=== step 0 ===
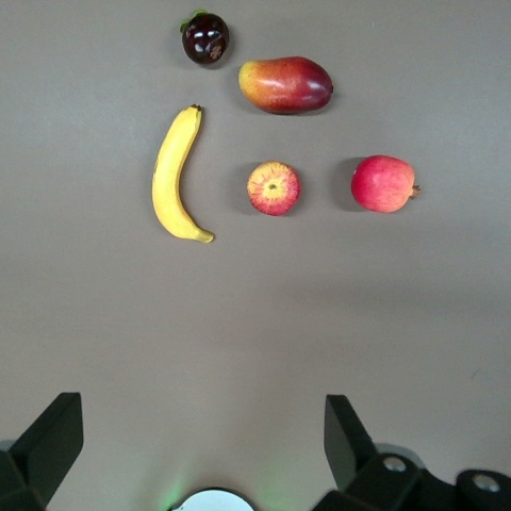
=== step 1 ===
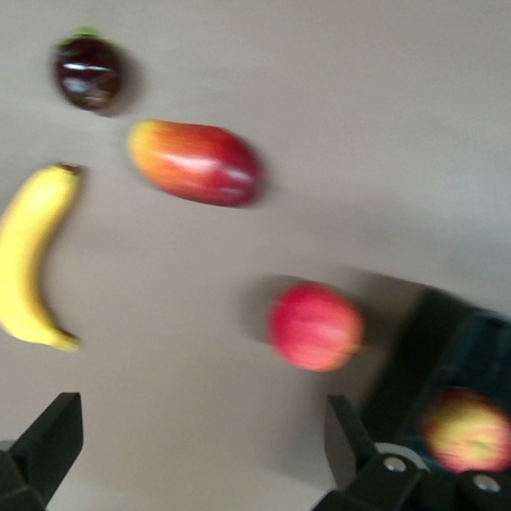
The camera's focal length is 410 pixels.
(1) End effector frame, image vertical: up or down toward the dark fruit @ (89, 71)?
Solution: up
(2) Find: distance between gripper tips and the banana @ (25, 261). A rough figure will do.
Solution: 30 cm
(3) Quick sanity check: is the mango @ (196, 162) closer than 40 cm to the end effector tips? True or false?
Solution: true
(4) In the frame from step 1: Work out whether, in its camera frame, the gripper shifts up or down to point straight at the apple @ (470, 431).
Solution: down
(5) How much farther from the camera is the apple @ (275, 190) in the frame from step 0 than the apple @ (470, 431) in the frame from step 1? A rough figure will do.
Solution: 16 cm
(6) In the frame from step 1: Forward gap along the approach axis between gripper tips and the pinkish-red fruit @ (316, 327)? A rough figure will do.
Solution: 19 cm
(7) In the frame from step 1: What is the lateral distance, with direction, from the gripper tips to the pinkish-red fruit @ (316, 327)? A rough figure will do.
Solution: 8 cm to the right
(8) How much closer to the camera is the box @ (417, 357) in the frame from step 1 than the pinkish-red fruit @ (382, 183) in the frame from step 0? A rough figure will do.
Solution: 15 cm
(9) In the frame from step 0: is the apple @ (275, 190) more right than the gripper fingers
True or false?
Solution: true
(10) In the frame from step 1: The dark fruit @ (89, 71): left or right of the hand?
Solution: left
